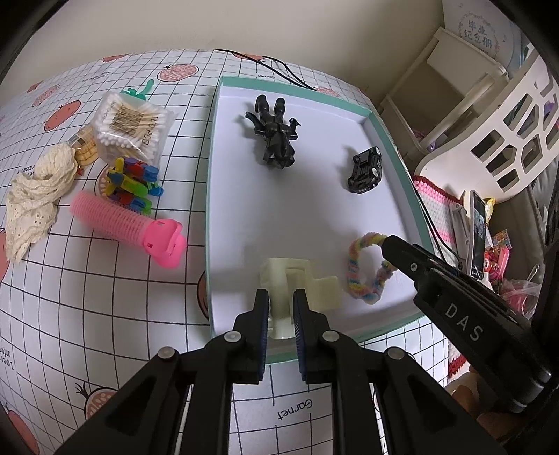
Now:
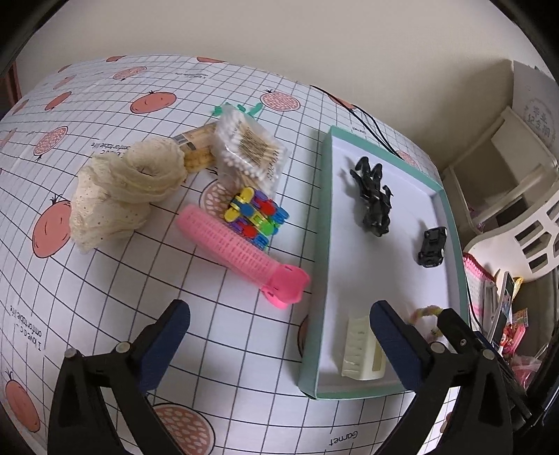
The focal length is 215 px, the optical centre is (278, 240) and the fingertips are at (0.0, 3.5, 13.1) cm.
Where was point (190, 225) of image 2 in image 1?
[78, 210]
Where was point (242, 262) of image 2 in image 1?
[118, 229]
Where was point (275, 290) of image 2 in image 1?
[149, 248]
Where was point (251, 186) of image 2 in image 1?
[125, 156]
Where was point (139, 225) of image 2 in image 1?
[48, 225]
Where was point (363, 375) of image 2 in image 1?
[280, 333]
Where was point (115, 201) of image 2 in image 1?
[27, 211]
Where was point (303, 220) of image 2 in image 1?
[191, 174]
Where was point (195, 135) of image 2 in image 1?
[85, 130]
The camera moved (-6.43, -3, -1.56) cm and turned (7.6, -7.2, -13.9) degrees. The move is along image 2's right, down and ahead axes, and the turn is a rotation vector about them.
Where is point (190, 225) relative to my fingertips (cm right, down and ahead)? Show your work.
In image 1: (78, 210)
Lens distortion: too large to triangulate
Estimated depth ≈ 14.7 cm
Right of the camera ≈ -6.4 cm
Down from the camera ≈ -1.1 cm
Offset = (right, down, depth) - fingertips = (-6.4, -1.1, 14.7) - (0.0, 3.5, 13.1) = (-6.4, -4.6, 1.6) cm
Is that point where the fingertips would close? no
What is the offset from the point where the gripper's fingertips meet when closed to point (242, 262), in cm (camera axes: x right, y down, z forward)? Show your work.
In image 1: (118, 229)
Lens distortion: too large to triangulate
Estimated depth ≈ 14.5 cm
Right of the camera = (x - centre x) * depth / focal length = (242 - 278) * 14.5 / 215 = -2.4 cm
Down from the camera = (y - centre y) * depth / focal length = (262 - 240) * 14.5 / 215 = 1.5 cm
Offset = (right, down, depth) - fingertips = (-2.4, 1.5, 14.5) - (0.0, 3.5, 13.1) = (-2.4, -2.0, 1.4) cm
Is that point where the fingertips would close? no
